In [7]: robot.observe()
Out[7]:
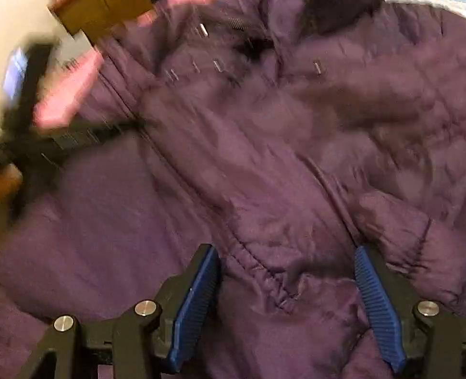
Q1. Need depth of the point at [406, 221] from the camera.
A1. The depth of the point at [406, 221] is 11.0 cm.

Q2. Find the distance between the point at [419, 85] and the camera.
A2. Seen from the camera, the point at [419, 85] lies at a depth of 13.9 cm.

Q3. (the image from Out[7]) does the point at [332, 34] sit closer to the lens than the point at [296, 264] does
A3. No.

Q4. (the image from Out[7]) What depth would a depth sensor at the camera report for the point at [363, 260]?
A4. The camera sees the point at [363, 260] at a depth of 10.5 cm.

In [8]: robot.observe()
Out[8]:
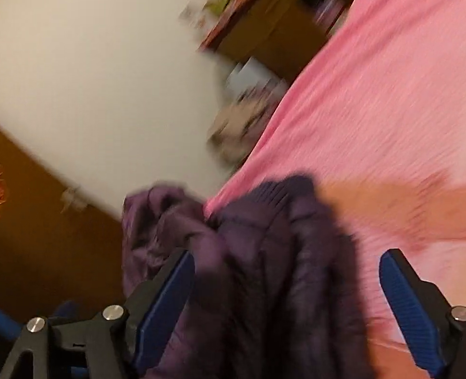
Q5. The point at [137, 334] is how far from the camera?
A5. Along the camera's viewing axis, the point at [137, 334] is 7.4 cm out.

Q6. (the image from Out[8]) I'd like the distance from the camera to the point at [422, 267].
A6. The distance between the camera and the point at [422, 267] comes out to 13.5 cm.

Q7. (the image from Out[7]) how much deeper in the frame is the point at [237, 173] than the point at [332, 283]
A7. The depth gap between the point at [332, 283] and the farther point at [237, 173] is 4.4 cm.

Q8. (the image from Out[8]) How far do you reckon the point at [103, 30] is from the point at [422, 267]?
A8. The distance of the point at [103, 30] from the point at [422, 267] is about 192.0 cm.

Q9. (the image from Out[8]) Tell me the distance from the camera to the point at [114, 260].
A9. Relative to the camera, the point at [114, 260] sits at a depth of 149.4 cm.

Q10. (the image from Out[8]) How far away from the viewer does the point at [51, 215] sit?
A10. The image puts the point at [51, 215] at a depth of 134.7 cm.

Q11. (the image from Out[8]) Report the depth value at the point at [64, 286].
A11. The estimated depth of the point at [64, 286] from the camera is 136.2 cm.

